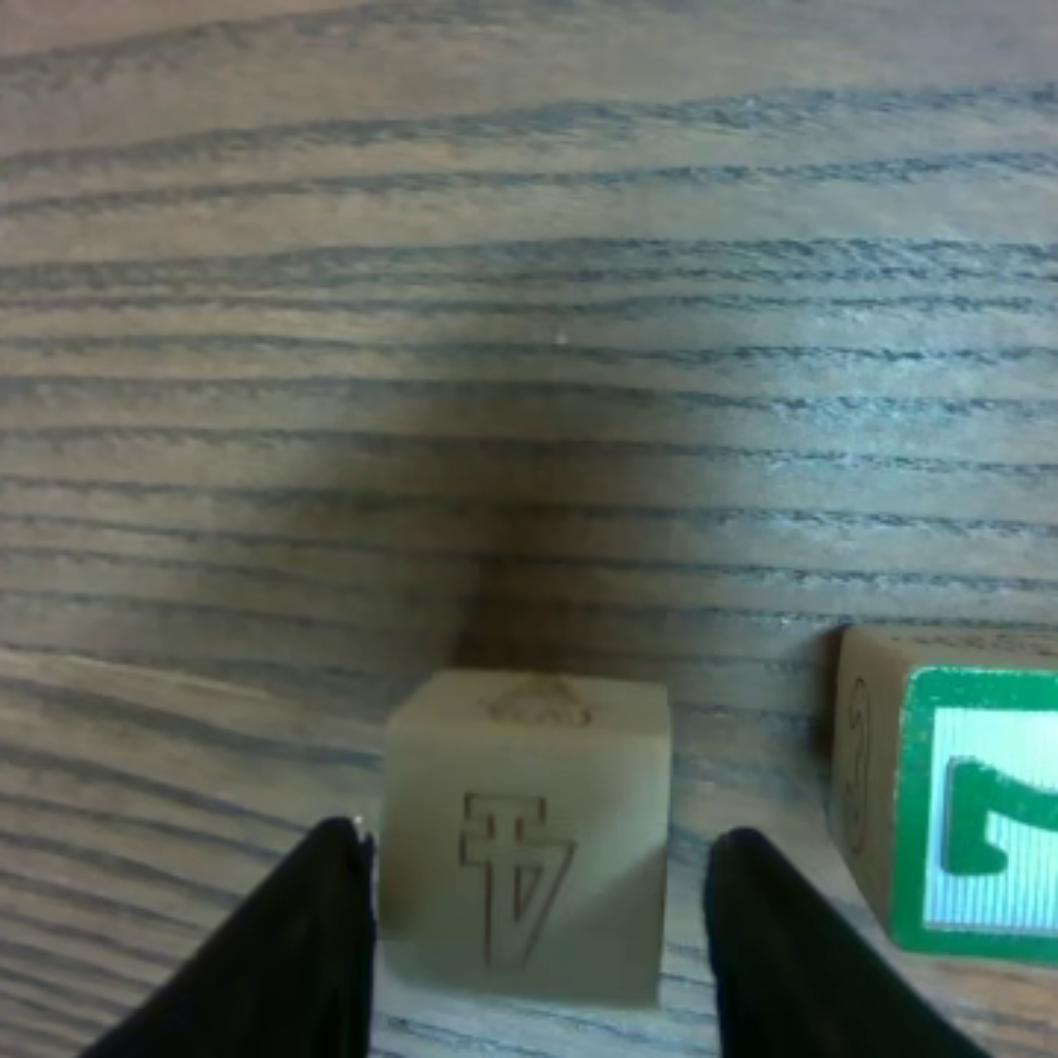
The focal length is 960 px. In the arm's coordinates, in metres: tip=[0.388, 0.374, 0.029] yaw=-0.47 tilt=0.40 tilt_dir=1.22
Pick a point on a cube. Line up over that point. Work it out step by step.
Cube: at (530, 750)
Going straight down, the gripper lands at: (562, 875)
Offset right in the picture ≈ -0.002 m
Offset up in the picture ≈ 0.015 m
Picture right, in the arm's axes = (cos(yaw), sin(yaw)) = (cos(-0.47), sin(-0.47)) = (0.892, -0.453)
Picture up, in the arm's axes = (-sin(yaw), cos(yaw)) = (0.453, 0.892)
Move = offset right × picture right + offset up × picture up = -0.002 × (0.892, -0.453) + 0.015 × (0.453, 0.892) = (0.005, 0.014) m
Goal = tip + move = (0.388, 0.374) + (0.005, 0.014) = (0.393, 0.388) m
Distance to move = √(0.005² + 0.014²) = 0.015 m
Already lined up (within 0.02 m)? 0.015 < 0.02, so yes
